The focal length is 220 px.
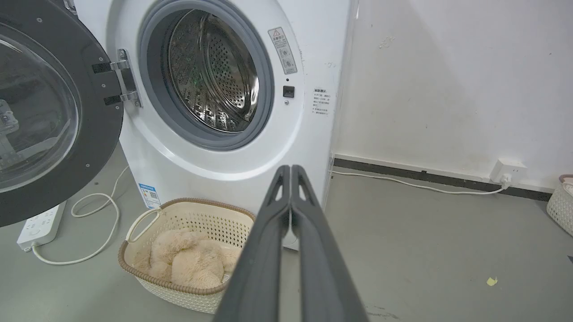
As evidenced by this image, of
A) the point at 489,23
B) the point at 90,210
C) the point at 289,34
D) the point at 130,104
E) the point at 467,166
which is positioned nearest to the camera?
the point at 289,34

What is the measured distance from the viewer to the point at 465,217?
2.608ft

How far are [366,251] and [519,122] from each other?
736mm

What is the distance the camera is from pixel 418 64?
774 millimetres

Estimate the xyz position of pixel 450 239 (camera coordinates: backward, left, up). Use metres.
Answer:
(-0.712, -0.550, -0.269)

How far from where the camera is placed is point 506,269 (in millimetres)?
607

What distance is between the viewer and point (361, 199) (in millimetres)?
889

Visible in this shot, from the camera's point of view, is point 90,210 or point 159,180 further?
point 90,210

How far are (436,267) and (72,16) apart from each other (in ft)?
3.50

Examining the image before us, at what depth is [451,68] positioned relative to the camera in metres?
0.75

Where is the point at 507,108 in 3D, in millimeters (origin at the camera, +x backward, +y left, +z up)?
(-752, -798, 178)

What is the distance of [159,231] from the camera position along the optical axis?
597 millimetres

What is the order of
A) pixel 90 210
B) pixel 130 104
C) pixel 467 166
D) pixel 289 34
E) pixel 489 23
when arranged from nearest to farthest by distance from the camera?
pixel 289 34, pixel 130 104, pixel 489 23, pixel 90 210, pixel 467 166

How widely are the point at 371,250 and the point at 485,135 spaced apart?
63.9cm

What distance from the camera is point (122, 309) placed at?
516 millimetres

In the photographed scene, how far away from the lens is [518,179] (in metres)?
0.82

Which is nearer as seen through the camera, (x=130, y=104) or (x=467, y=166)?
(x=130, y=104)

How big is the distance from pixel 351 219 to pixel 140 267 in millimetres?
649

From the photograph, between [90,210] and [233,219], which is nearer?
[233,219]

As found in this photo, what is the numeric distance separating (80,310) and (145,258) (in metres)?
0.20

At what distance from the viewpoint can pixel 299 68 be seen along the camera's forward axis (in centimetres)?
40.3

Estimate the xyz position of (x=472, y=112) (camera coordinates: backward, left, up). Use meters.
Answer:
(-0.795, -0.694, 0.170)

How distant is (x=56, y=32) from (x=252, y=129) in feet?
1.36
